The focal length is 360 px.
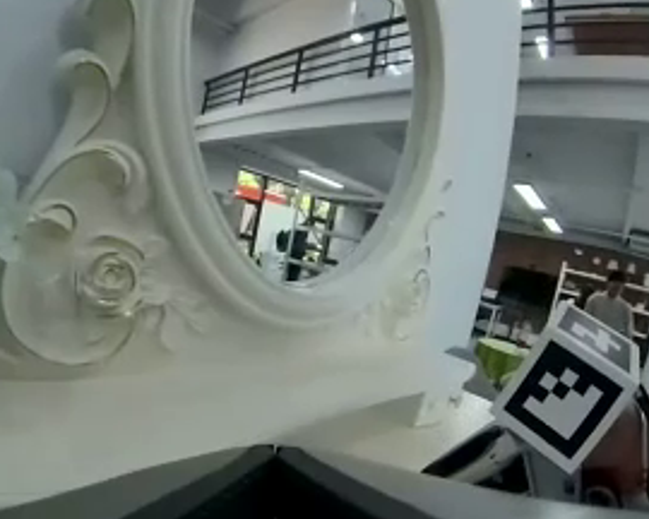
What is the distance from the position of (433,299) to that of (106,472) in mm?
675

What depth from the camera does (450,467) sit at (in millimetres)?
297

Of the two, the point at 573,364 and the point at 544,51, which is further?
the point at 544,51

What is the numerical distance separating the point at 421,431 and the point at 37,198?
578 millimetres

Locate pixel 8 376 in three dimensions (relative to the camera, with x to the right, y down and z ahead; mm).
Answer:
(-245, 92, 213)

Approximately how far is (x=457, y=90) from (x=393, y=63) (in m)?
3.830

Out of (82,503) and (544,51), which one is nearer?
(82,503)

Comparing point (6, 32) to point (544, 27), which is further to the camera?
point (544, 27)

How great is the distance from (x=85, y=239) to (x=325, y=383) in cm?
29.8

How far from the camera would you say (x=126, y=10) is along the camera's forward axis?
0.729 ft

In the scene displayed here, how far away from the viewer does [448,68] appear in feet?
1.976

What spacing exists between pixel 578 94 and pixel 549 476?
3329 millimetres

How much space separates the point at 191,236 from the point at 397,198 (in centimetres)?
40.6

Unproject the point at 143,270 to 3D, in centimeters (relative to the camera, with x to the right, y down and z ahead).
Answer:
(-15.6, 0.9, 28.9)

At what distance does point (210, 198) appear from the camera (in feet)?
1.029

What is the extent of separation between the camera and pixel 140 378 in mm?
300

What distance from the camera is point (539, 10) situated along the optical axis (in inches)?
113.04

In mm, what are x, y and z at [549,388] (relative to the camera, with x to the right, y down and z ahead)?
(135, 74, 195)

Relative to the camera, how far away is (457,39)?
633 millimetres

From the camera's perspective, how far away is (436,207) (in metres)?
0.644

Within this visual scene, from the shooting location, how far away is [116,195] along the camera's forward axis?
0.850 ft

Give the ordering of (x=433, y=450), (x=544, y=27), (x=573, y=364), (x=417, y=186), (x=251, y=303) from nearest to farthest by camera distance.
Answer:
(x=573, y=364), (x=251, y=303), (x=433, y=450), (x=417, y=186), (x=544, y=27)

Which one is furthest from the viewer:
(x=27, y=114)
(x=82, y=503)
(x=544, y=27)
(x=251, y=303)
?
(x=544, y=27)
